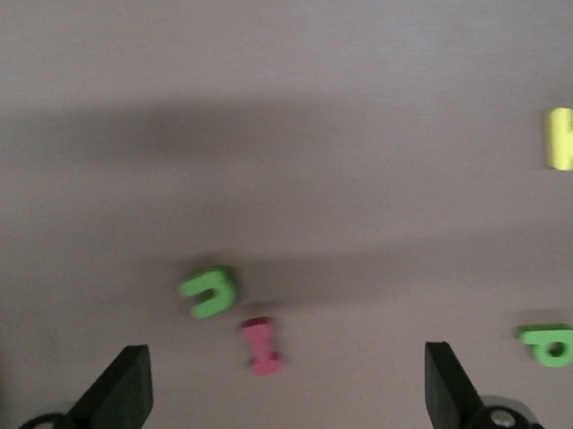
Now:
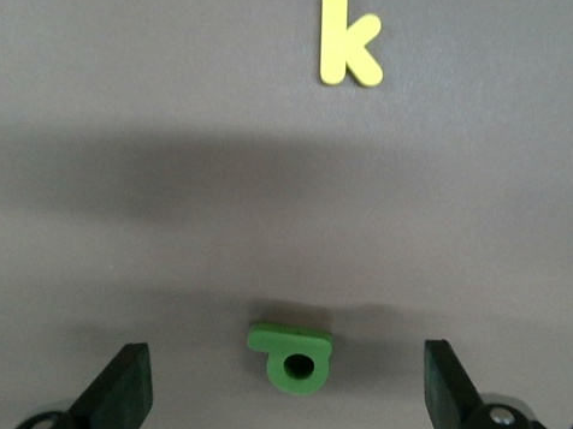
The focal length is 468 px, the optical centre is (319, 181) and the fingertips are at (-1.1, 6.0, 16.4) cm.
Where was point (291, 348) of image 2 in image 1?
[553, 339]
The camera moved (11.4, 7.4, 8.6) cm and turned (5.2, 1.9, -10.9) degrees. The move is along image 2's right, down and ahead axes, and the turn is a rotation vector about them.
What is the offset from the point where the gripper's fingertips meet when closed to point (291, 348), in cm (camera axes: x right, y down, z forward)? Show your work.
Match in image 1: (553, 339)
Lens distortion: small
With the camera's turn undone = (553, 339) rotated by (-5.2, -1.9, 10.9) degrees = (504, 427)
Shift in x = 504 - 291 = 213 px
Pixels from centre = 504 - 319 = 185 px
Depth = (focal length * move right - pixels from centre * move ahead) / shift = (468 * 11.4 - 185 * 8.6) / 213 = (5335.2 - 1591) / 213 = 3744.2 / 213 = 17.6 cm
Right of the camera = (x - centre x) * depth / focal length = (291 - 319) * 17.6 / 468 = -1.1 cm
Down from the camera = (y - centre y) * depth / focal length = (348 - 181) * 17.6 / 468 = 6.3 cm
Offset = (right, down, depth) - fingertips = (-1.1, 6.3, 17.6) - (-1.1, 6.0, 16.4) = (0.0, 0.3, 1.2) cm
Would closing now pinch that exact spot? maybe
